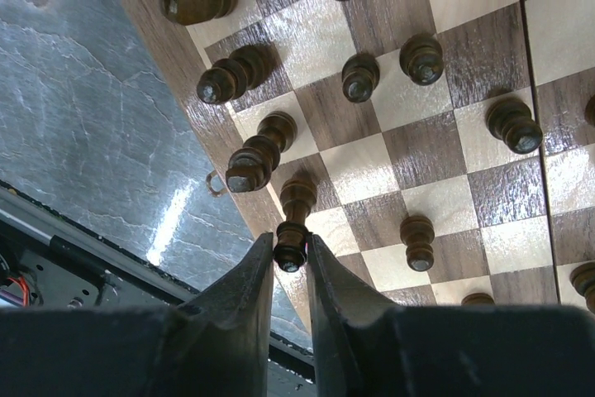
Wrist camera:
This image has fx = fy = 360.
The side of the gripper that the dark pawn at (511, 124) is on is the right.
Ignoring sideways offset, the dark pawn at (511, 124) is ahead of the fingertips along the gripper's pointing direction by 1.7 cm.
